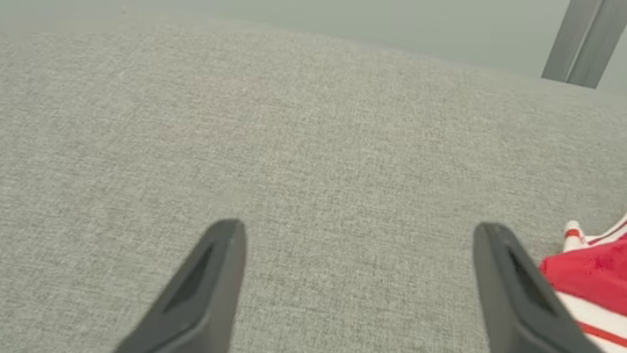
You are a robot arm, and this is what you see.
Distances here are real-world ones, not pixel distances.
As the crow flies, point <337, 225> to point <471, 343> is 8 cm.
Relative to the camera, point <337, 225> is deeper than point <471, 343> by 4 cm.
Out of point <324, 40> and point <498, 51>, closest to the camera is point <324, 40>.
